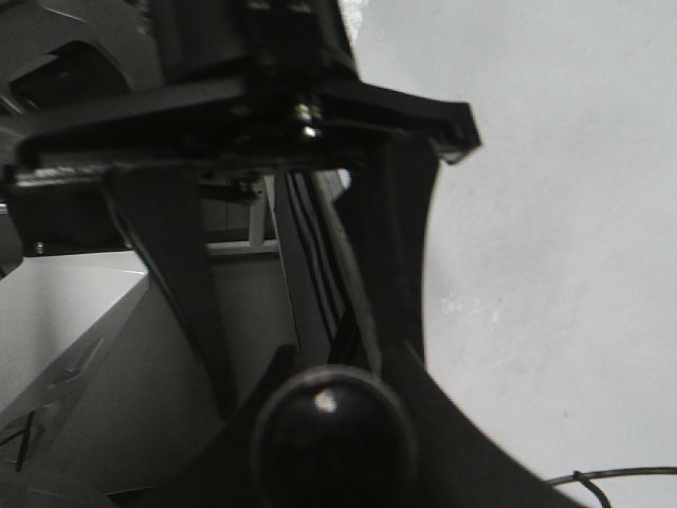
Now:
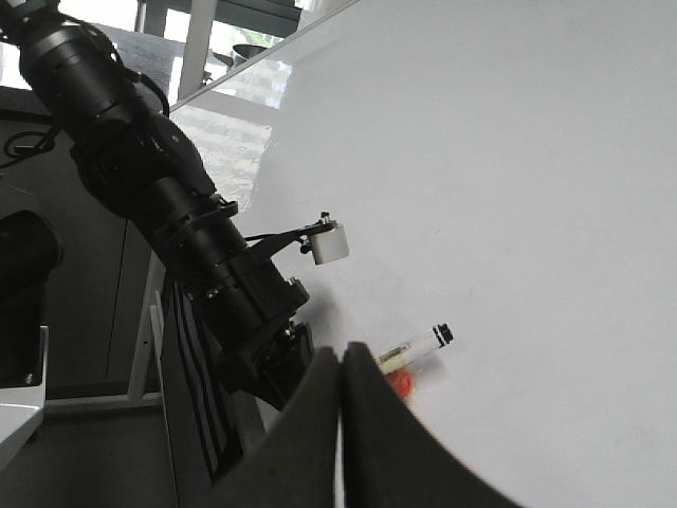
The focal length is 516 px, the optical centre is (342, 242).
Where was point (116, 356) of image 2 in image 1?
[234, 205]
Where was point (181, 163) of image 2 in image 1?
moved
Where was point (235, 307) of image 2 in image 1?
moved
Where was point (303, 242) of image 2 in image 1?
moved
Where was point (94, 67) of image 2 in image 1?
moved
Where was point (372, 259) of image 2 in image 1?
[536, 101]
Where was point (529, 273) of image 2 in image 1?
out of view
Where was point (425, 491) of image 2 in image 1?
on the gripper
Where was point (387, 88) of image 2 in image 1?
out of view
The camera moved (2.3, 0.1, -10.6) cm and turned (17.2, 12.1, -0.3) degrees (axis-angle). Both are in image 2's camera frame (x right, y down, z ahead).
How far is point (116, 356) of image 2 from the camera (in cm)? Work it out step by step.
Match in image 1: (234, 205)
Lens distortion: small
Without the rotation = (234, 205) rotated by (-17.2, -12.1, 0.3) degrees = (108, 365)
Parallax in y = 365 - 356 = 9 px, too small to triangulate
Depth ≈ 126.8 cm
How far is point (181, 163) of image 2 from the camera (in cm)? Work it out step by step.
Match in image 1: it moved, so can't triangulate
Depth ≈ 34.5 cm
